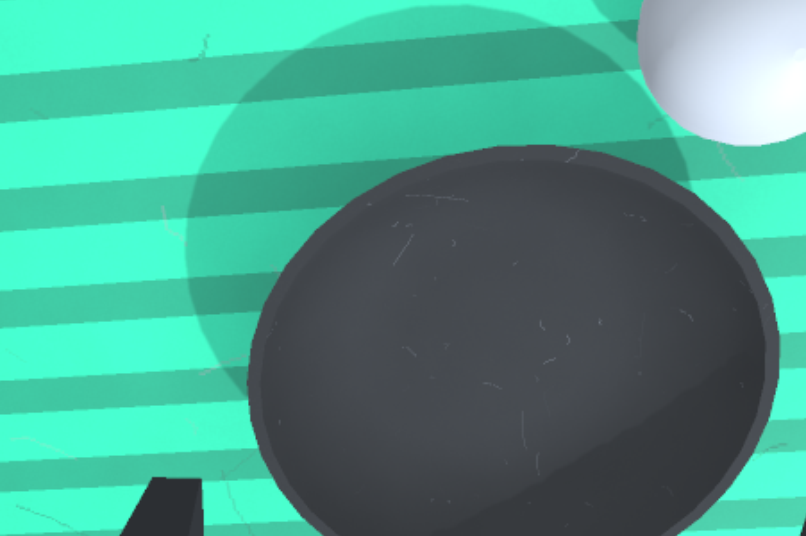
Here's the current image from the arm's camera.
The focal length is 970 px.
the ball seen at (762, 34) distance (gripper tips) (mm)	93
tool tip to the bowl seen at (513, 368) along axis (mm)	102
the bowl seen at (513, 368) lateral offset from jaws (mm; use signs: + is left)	-22
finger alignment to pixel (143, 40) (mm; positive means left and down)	+63, -43
